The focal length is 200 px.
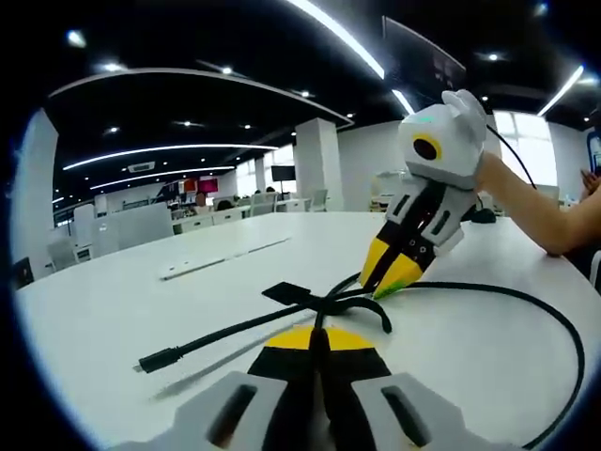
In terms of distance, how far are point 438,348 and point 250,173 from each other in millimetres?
5896

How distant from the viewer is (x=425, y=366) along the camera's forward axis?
8.5 centimetres

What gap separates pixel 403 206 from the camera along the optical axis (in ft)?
0.604

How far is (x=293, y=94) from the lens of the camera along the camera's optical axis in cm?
286.5

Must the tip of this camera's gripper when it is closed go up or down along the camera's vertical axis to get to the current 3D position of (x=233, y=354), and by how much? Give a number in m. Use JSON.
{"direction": "down", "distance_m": 0.036}

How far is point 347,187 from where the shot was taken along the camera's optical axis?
501.4 cm

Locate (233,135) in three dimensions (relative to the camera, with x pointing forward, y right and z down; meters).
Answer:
(4.382, -2.123, -2.488)

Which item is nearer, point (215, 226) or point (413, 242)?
point (413, 242)

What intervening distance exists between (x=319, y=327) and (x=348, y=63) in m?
3.516

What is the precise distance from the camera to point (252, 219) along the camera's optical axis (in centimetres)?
94.1

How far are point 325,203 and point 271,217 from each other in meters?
2.834

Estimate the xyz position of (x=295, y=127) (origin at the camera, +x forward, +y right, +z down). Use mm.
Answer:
(4353, -495, -2557)

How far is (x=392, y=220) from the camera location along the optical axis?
0.185 meters

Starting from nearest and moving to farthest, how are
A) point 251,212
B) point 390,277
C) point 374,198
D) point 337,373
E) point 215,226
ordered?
point 337,373
point 390,277
point 215,226
point 374,198
point 251,212

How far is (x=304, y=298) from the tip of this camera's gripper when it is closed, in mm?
67

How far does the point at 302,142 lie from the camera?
13.904 feet

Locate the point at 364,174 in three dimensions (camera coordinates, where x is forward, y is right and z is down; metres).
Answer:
(4.698, 1.224, -1.441)

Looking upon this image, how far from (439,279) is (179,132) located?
16.310ft

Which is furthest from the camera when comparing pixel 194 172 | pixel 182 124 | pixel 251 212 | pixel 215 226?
pixel 194 172

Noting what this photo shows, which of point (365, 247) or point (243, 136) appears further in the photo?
point (243, 136)

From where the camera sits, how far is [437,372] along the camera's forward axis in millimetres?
77

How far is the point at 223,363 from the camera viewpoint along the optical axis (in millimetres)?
103

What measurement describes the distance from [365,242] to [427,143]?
0.251 meters

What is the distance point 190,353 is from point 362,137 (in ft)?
17.492

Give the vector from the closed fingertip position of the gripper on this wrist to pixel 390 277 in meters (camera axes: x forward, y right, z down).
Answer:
(0.035, 0.066, -0.012)

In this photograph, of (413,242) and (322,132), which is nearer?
(413,242)

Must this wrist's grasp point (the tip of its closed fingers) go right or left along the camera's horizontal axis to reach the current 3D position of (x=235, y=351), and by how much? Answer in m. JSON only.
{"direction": "left", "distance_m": 0.055}
